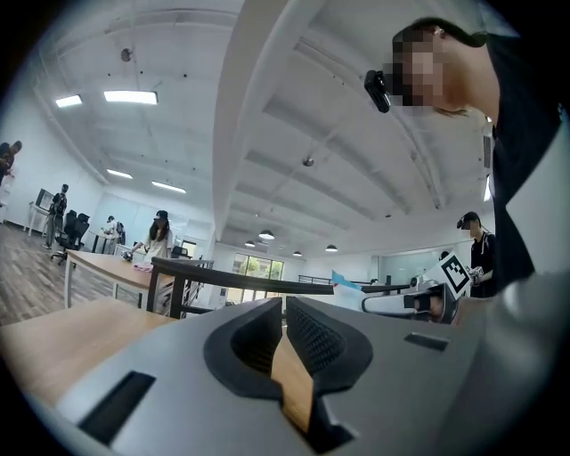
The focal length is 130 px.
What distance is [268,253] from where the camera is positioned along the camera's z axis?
22.622ft

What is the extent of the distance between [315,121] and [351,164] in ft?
4.234

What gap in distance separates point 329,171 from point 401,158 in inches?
73.94

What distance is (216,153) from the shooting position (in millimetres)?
1300

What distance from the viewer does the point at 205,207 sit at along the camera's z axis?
5228 mm

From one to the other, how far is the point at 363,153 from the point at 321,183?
65.60 inches

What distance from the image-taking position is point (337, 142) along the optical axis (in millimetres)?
2579

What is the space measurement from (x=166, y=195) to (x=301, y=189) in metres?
5.575

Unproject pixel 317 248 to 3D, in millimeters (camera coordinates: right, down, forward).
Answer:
(1887, 1088, 7702)

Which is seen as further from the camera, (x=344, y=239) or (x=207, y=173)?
(x=344, y=239)

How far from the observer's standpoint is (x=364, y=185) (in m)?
3.769

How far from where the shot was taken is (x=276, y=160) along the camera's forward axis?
11.258 ft

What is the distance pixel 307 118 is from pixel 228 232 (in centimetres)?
623.9

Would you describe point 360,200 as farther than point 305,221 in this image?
No

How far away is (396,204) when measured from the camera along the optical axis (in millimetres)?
3833

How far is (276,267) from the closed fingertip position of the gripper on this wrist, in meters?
7.121

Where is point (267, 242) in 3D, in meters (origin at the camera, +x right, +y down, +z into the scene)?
(-0.909, 0.691, 6.943)

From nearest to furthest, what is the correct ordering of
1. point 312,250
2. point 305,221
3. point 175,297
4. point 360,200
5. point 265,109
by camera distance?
point 175,297
point 265,109
point 360,200
point 305,221
point 312,250

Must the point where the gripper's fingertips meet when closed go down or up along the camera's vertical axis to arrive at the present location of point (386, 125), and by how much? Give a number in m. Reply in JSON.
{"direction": "up", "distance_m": 1.874}

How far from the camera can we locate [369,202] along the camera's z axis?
179.87 inches

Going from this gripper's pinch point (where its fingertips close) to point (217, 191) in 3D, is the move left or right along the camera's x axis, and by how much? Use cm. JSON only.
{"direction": "left", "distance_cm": 117.9}

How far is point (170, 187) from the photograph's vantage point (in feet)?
11.574

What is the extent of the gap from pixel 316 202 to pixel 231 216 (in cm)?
417.3

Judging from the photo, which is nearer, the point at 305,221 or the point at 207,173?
the point at 207,173

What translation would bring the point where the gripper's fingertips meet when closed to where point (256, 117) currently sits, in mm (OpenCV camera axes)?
(-594, -2326, 2121)

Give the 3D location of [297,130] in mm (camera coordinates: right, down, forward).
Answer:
(238, -1985, 2343)

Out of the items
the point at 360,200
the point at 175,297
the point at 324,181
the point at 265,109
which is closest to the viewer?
the point at 175,297
